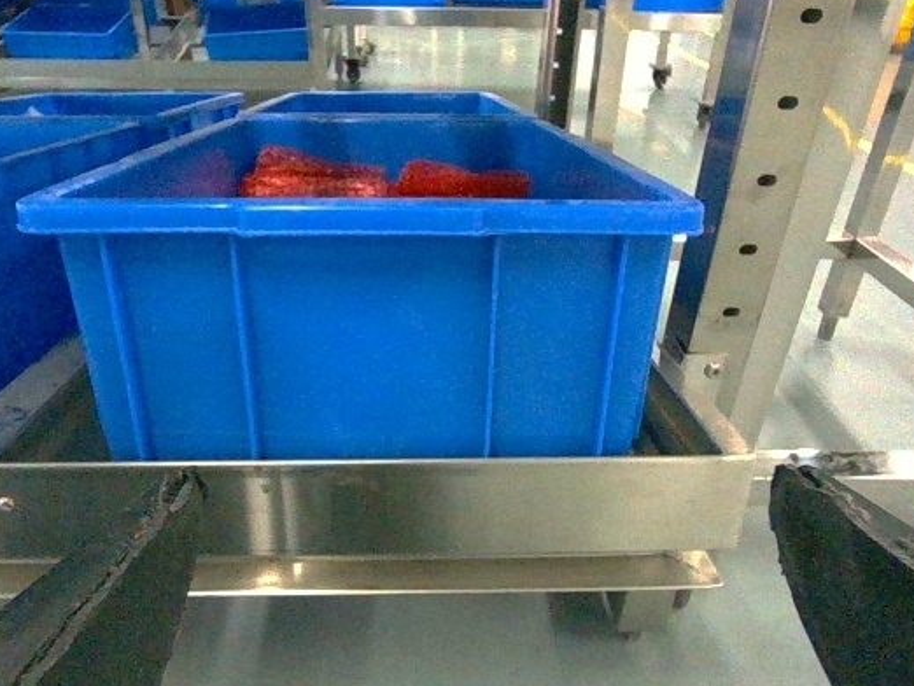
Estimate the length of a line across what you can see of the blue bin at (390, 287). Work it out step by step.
True size: about 31.1 cm
Endpoints: (72, 287), (660, 287)
Size in the image = 660 - 72 = 588 px
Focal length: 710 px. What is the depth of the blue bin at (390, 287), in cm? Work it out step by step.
Distance from the camera = focal length * true size / size in the image = 710 * 31.1 / 588 = 37.6 cm
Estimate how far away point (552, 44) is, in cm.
103.2
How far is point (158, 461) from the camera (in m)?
0.413
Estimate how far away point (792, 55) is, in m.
0.416
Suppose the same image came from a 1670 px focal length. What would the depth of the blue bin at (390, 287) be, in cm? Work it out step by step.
Distance from the camera = focal length * true size / size in the image = 1670 * 31.1 / 588 = 88.3 cm
